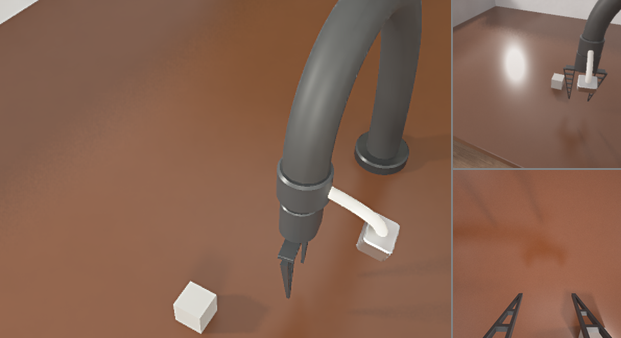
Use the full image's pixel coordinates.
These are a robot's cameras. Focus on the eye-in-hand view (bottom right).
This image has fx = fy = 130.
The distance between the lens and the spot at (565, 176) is 156 mm.
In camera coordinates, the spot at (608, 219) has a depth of 166 mm.
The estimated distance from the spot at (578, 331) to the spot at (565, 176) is 246 mm.
